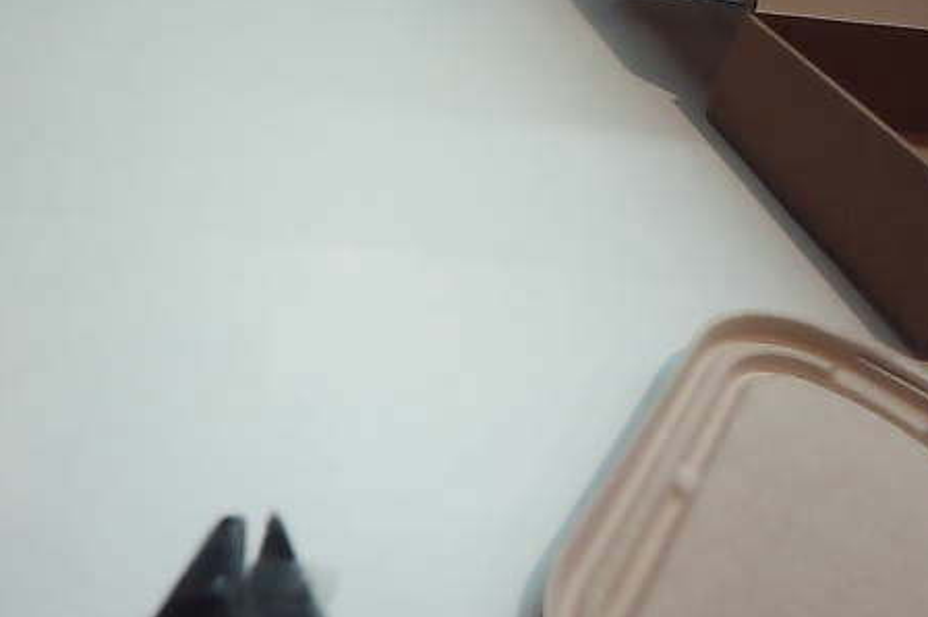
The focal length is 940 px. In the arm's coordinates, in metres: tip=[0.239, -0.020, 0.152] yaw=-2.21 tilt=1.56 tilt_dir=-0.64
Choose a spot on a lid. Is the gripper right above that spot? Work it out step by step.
Lid: at (786, 526)
Going straight down, the gripper lands: below the picture
Offset right in the picture ≈ 0.159 m
Offset up in the picture ≈ 0.130 m
Picture right, in the arm's axes = (cos(yaw), sin(yaw)) = (cos(-2.21), sin(-2.21)) = (-0.597, -0.803)
Picture up, in the arm's axes = (-sin(yaw), cos(yaw)) = (0.803, -0.597)
Move = offset right * picture right + offset up * picture up = 0.159 * (-0.597, -0.803) + 0.130 * (0.803, -0.597) = (0.009, -0.205) m
New position = tip + move = (0.239, -0.020) + (0.009, -0.205) = (0.248, -0.225) m
Distance to move = sqrt(0.009^2 + (-0.205)^2) = 0.205 m
Lined up (within 0.02 m)? 0.205 >= 0.02, so no
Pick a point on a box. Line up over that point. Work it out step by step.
Box: at (856, 123)
Going straight down, the gripper lands: below the picture
Offset right in the picture ≈ 0.244 m
Offset up in the picture ≈ 0.311 m
Picture right, in the arm's axes = (cos(yaw), sin(yaw)) = (cos(-2.21), sin(-2.21)) = (-0.597, -0.803)
Picture up, in the arm's axes = (-sin(yaw), cos(yaw)) = (0.803, -0.597)
Move = offset right * picture right + offset up * picture up = 0.244 * (-0.597, -0.803) + 0.311 * (0.803, -0.597) = (0.104, -0.382) m
New position = tip + move = (0.239, -0.020) + (0.104, -0.382) = (0.343, -0.402) m
Distance to move = sqrt(0.104^2 + (-0.382)^2) = 0.396 m
Lined up before moving (within 0.02 m)? 0.396 >= 0.02, so no
